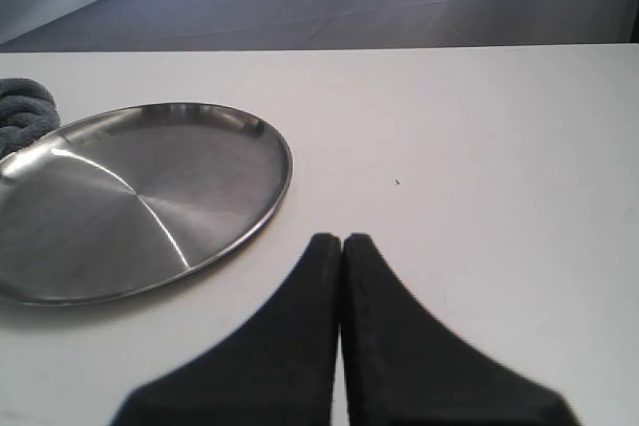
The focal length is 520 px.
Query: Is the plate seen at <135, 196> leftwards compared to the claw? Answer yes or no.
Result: Yes
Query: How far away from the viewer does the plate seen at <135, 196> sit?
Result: 41.1cm
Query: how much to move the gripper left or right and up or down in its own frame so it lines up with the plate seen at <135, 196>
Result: Left by 15.5cm, then down by 10.2cm
